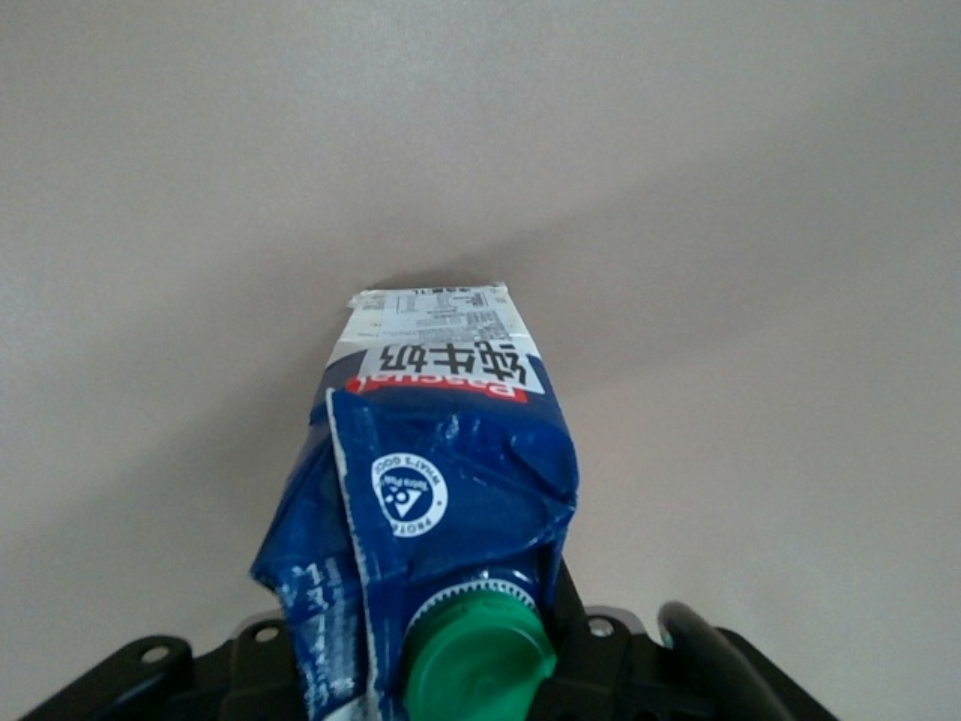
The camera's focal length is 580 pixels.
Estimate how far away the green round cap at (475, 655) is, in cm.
11.0
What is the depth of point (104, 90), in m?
0.241
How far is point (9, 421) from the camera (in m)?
0.282
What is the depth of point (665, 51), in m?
0.265
